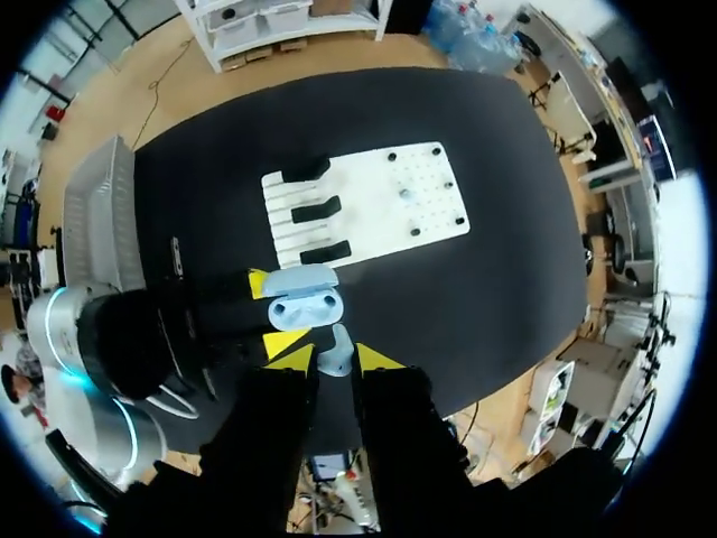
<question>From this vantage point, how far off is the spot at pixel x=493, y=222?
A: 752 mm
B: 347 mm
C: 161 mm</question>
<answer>B: 347 mm</answer>
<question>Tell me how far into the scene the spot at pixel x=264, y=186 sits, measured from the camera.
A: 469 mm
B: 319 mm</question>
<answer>B: 319 mm</answer>
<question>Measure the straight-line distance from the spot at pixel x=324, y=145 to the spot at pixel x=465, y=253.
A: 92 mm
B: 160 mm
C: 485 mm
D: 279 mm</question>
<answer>D: 279 mm</answer>
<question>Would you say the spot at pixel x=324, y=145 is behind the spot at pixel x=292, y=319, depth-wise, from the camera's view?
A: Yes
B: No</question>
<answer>A: Yes</answer>
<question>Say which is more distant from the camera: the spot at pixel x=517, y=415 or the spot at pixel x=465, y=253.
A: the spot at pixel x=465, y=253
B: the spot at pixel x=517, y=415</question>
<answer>B: the spot at pixel x=517, y=415</answer>
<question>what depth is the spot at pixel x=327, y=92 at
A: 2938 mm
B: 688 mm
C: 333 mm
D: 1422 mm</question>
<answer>C: 333 mm</answer>
